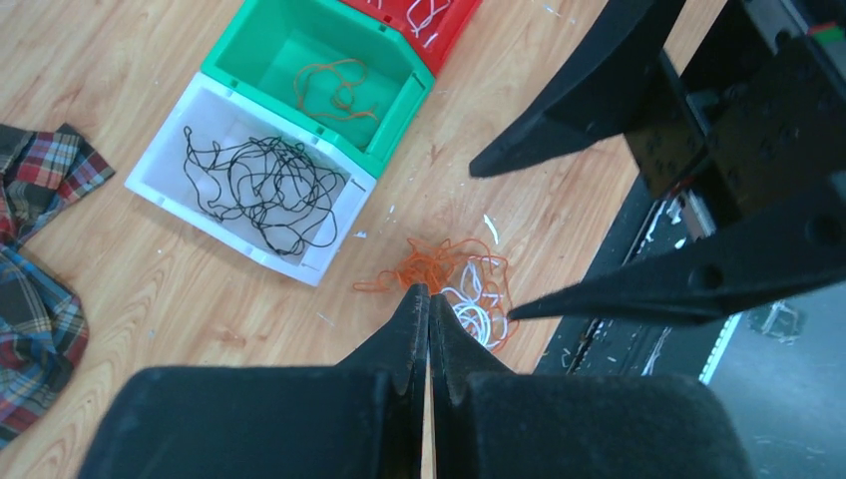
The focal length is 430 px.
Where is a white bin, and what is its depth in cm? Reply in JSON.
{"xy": [224, 119], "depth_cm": 42.5}
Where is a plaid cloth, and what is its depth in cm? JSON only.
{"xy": [54, 169], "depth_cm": 42.6}
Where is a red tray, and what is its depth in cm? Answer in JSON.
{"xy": [433, 42], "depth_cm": 42.5}
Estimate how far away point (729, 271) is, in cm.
12.3
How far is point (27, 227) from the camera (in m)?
0.427
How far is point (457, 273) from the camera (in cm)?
45.0
